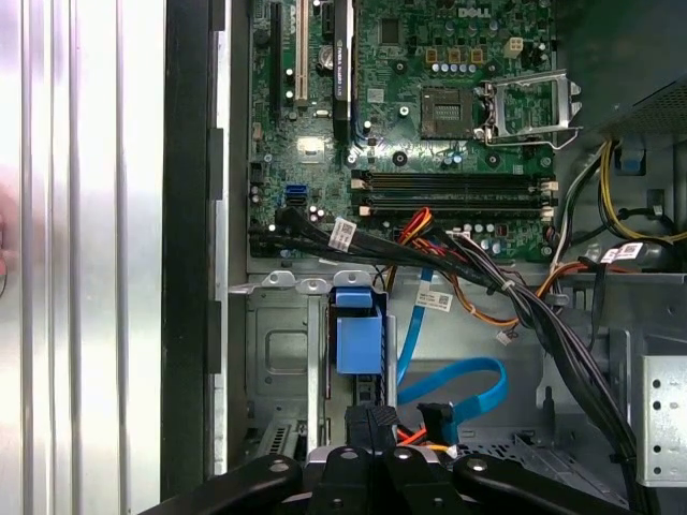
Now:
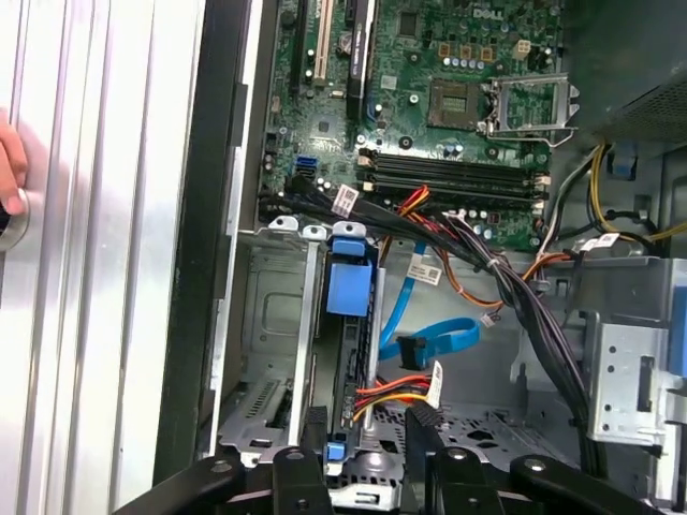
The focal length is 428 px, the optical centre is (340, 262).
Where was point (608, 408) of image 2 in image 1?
[657, 449]
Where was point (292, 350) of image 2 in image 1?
[300, 391]
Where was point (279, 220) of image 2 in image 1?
[273, 275]
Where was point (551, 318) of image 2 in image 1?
[576, 339]
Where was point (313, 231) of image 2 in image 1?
[312, 284]
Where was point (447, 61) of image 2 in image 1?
[435, 67]
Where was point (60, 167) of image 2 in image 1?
[34, 221]
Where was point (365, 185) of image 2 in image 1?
[361, 209]
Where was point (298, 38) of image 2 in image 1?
[275, 57]
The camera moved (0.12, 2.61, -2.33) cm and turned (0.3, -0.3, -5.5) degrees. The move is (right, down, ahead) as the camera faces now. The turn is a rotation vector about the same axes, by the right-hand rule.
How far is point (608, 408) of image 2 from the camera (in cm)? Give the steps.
Match in image 1: (657, 449)
Lens distortion: small
Without the rotation = (657, 449) rotated by (-0.3, 0.3, 5.5) degrees = (642, 482)
Disparity in y = 482 − 408 = 74 px
Pixels from centre = 482 − 262 = 220 px
Depth = (focal length × move down − pixels from centre × move ahead) / disparity = (428 × 2.61 − 220 × (-2.33)) / 74 = (1117.08 − (-512.6)) / 74 = 1629.68 / 74 = 22.0 cm
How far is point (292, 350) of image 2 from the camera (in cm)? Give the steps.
Match in image 1: (300, 391)
Lens distortion: small
Without the rotation = (300, 391) rotated by (-0.3, 0.3, 5.5) degrees = (290, 389)
Disparity in y = 389 − 350 = 39 px
Pixels from centre = 389 − 262 = 127 px
Depth = (focal length × move down − pixels from centre × move ahead) / disparity = (428 × 2.61 − 127 × (-2.33)) / 39 = (1117.08 − (-295.91)) / 39 = 1412.99 / 39 = 36.2 cm
